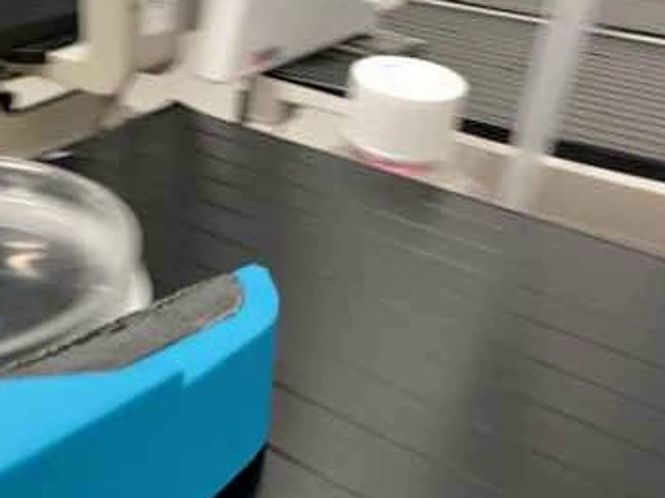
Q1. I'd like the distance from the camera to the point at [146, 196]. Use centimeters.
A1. 26cm.

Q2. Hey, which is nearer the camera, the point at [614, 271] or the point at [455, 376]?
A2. The point at [455, 376].

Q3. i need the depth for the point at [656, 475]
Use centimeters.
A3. 18cm.

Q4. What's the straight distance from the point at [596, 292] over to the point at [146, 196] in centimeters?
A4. 13cm.

